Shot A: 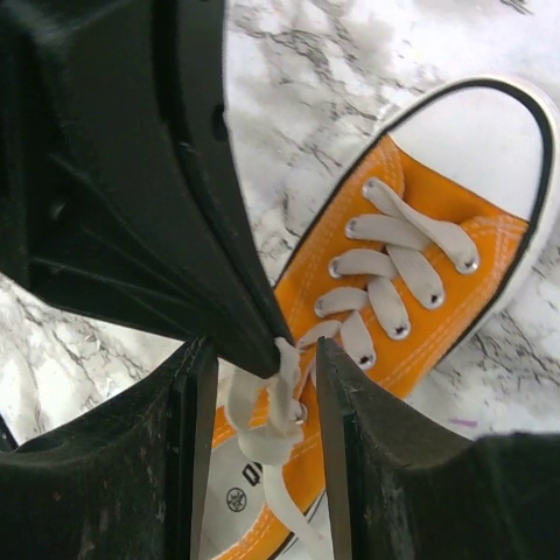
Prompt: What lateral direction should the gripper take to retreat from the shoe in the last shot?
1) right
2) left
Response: 2) left

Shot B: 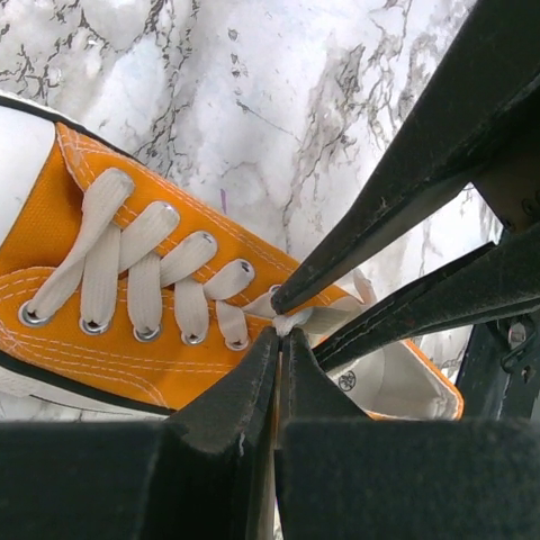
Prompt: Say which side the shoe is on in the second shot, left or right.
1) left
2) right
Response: 1) left

